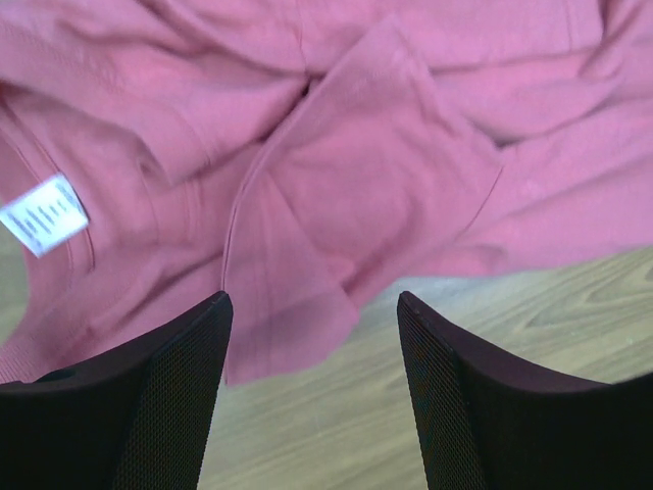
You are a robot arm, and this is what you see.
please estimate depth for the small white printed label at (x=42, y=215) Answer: about 19.7 cm
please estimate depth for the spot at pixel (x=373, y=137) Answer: about 19.5 cm
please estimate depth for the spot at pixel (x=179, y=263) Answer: about 21.6 cm
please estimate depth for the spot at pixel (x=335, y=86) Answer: about 18.2 cm
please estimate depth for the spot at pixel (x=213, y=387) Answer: about 12.6 cm
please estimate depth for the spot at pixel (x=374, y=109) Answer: about 19.3 cm
